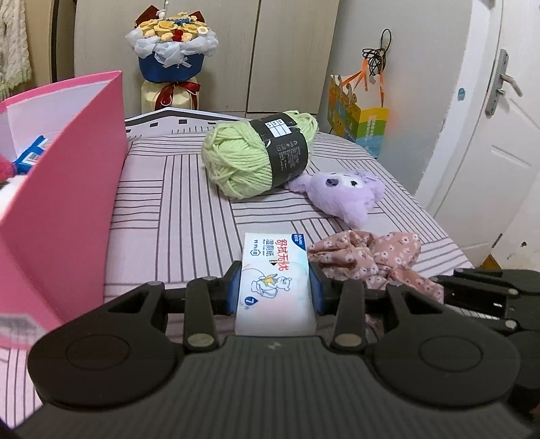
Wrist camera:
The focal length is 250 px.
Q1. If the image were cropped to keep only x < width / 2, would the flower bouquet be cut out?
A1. no

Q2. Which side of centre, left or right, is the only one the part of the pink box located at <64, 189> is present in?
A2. left

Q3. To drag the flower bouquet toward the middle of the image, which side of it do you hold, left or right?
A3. right

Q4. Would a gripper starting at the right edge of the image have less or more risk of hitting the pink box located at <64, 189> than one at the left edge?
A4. less

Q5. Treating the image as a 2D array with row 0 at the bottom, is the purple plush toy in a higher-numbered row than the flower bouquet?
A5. no

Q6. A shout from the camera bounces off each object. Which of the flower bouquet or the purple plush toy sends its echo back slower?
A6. the flower bouquet

